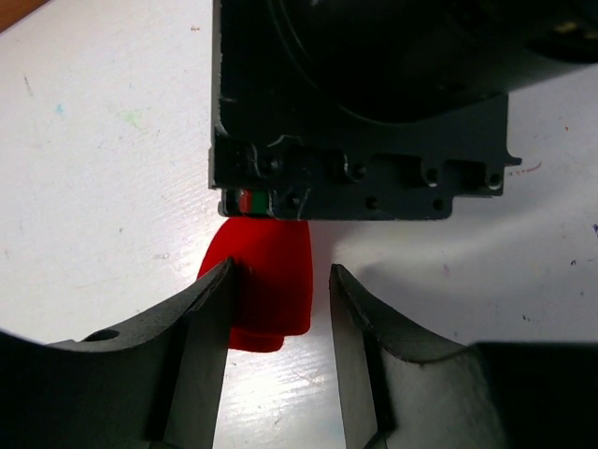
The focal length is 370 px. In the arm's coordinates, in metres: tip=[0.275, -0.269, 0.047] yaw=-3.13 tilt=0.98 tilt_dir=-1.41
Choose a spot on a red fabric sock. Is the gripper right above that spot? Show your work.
Red fabric sock: at (271, 250)
Spot straight below the gripper: (283, 270)
Offset right in the image: about -0.004 m
Offset up in the image: about 0.008 m
Image right, in the arm's axes = (cos(yaw), sin(yaw)) = (cos(-3.13), sin(-3.13)) = (-1.000, -0.012)
Image up, in the arm's axes = (-sin(yaw), cos(yaw)) = (0.012, -1.000)
Move = offset right * image right + offset up * image up = -0.004 * (-1.000, -0.012) + 0.008 * (0.012, -1.000) = (0.004, -0.008) m
Target = tip + move = (0.275, -0.269) + (0.004, -0.008) = (0.279, -0.277) m
Length of the move = sqrt(0.004^2 + (-0.008)^2) = 0.009 m
Lined up (within 0.02 m)? 0.009 < 0.02, so yes
